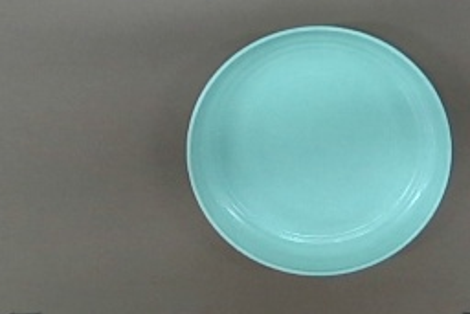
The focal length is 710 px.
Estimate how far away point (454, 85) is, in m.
0.54
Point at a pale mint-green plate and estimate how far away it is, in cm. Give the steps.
Location: (320, 144)
Edge pixels: (188, 150), (450, 150)
Size in pixels = 450 - 188 = 262 px
Real size: about 19.5 cm
Distance = focal length * real size / size in pixels = 710 * 19.5 / 262 = 52.8 cm
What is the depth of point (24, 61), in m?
0.54
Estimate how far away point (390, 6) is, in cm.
53.1
